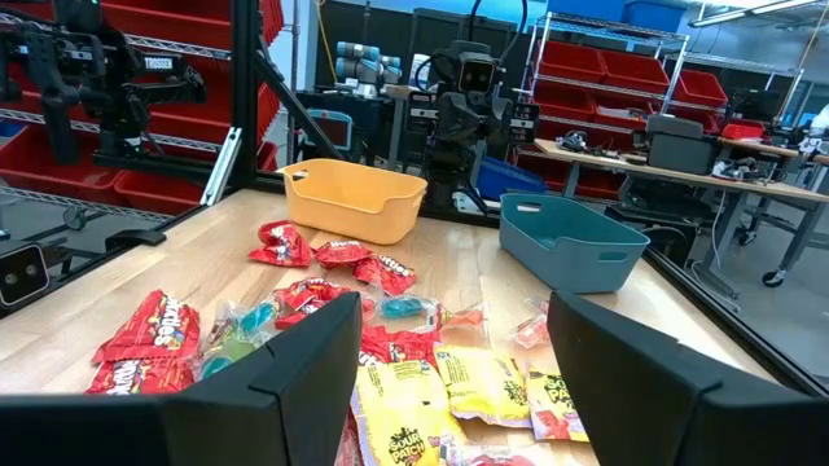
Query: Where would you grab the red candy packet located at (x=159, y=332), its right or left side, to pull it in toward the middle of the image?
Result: Right
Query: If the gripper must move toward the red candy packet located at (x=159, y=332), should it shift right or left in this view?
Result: Left
